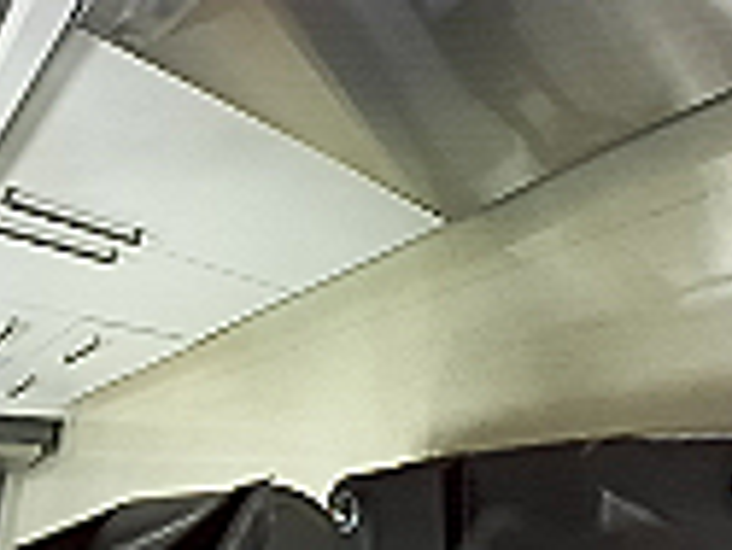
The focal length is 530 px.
Between the spot at pixel <67, 318> and the spot at pixel <606, 371>, the greater distance from the camera belongs to the spot at pixel <67, 318>.
Depth comparison of the spot at pixel <137, 254> and the spot at pixel <178, 289>: the farther is the spot at pixel <178, 289>.
The spot at pixel <430, 424> has a depth from the camera of one thousand eighty-eight millimetres.
The extra depth of the spot at pixel <453, 236> over the spot at pixel <682, 371> is three hundred forty-eight millimetres.
The segment joining the spot at pixel <682, 371> and the spot at pixel <178, 289> has a length of one thousand forty-seven millimetres.
The spot at pixel <137, 254> lies at a distance from the spot at pixel <67, 318> of about four hundred eighty millimetres.
A straight line from the spot at pixel <606, 371> to the spot at pixel <453, 236> would be four hundred twenty-three millimetres long.
